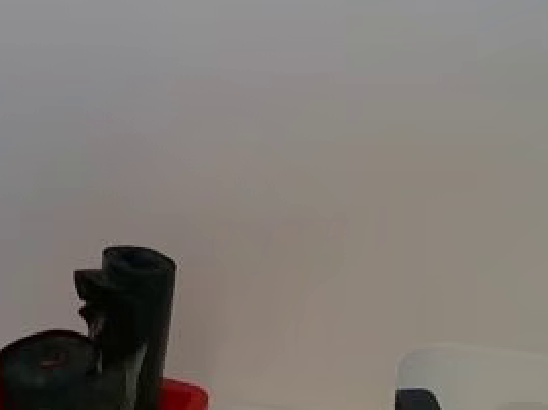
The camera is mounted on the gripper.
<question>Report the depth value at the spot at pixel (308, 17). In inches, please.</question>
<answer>20.1 inches</answer>
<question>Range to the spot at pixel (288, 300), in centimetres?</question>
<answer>58.4 centimetres</answer>
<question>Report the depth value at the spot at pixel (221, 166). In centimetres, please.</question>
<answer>55.7 centimetres</answer>
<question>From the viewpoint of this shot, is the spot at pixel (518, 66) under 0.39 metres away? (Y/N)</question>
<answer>N</answer>
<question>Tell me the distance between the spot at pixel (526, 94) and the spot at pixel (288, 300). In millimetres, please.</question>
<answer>215 millimetres</answer>
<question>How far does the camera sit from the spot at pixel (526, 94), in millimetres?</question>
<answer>499 millimetres</answer>
